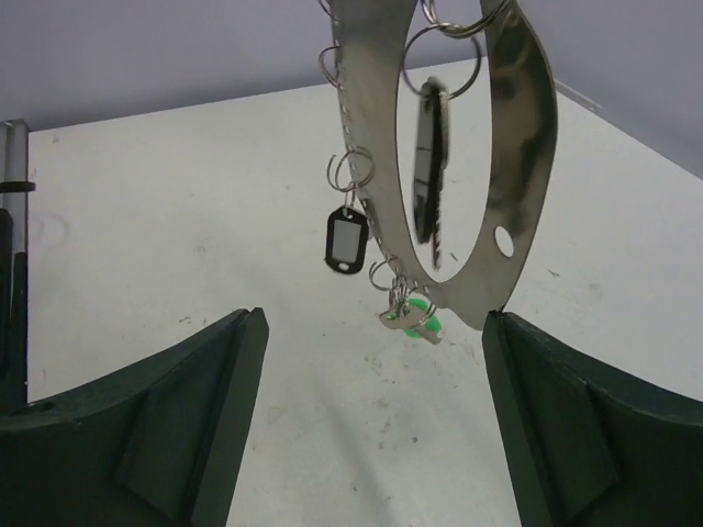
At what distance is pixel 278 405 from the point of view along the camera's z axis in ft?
1.08

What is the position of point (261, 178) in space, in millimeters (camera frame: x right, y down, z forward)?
(-96, -93, 526)

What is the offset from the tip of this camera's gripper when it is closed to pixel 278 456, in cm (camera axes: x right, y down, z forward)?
(-5.3, 10.4, 15.6)

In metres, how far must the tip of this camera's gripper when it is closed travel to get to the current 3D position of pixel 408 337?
0.23

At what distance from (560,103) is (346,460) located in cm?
60.7

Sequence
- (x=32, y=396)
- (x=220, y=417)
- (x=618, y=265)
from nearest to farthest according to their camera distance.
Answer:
1. (x=220, y=417)
2. (x=32, y=396)
3. (x=618, y=265)

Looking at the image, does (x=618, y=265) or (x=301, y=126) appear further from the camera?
(x=301, y=126)

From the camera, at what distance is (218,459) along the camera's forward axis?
0.11 metres

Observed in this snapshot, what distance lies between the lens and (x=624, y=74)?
0.65 meters

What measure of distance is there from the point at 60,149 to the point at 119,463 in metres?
0.59

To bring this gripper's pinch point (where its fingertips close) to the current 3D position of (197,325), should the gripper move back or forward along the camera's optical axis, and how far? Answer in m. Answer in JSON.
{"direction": "forward", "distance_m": 0.231}

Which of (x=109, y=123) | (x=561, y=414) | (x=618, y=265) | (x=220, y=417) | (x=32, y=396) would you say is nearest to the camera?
(x=561, y=414)

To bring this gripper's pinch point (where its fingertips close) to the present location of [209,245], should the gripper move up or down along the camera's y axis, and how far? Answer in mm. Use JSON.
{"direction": "up", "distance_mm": 35}

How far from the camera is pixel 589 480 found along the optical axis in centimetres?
7.7

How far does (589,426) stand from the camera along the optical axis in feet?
0.25

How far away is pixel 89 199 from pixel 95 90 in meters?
0.19

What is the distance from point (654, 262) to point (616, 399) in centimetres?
43.8

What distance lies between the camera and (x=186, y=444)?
9.6 cm

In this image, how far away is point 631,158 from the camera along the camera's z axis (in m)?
0.57

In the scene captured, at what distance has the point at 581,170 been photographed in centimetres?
55.2

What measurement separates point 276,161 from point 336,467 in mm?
358

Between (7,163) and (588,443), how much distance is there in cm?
62.9

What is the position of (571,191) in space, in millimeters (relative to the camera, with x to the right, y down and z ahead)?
(249, -81, 521)

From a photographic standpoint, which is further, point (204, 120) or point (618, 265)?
point (204, 120)

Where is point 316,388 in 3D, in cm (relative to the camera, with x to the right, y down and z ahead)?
(-2.4, 8.8, 34.1)

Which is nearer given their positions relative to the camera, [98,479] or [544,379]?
[98,479]

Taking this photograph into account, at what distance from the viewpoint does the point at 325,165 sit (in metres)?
0.55
